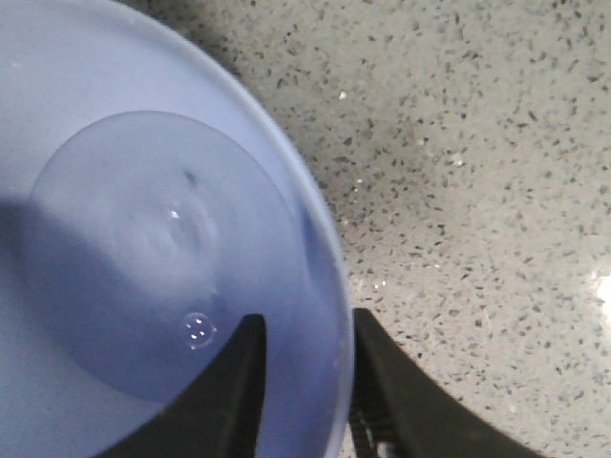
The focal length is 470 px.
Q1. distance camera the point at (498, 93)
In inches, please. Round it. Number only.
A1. 6

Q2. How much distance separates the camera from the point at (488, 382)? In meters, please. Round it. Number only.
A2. 0.16

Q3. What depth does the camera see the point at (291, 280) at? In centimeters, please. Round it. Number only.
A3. 15

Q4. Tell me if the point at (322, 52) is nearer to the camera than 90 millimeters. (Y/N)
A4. N

